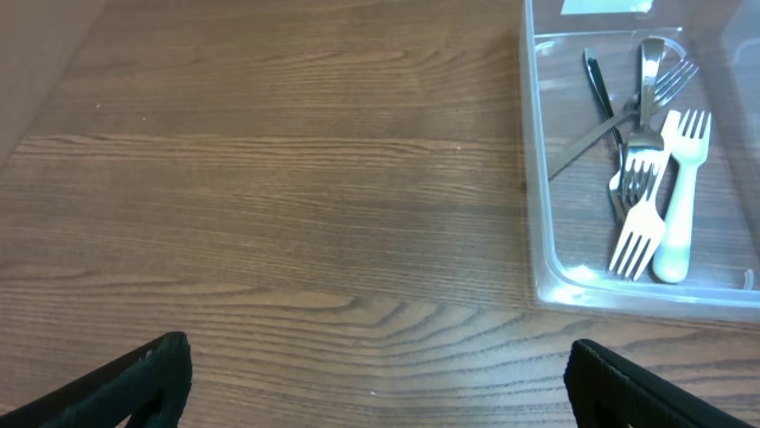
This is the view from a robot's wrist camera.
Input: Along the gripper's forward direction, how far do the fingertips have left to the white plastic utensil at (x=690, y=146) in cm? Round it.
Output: about 25 cm
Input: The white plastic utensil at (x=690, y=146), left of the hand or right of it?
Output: right
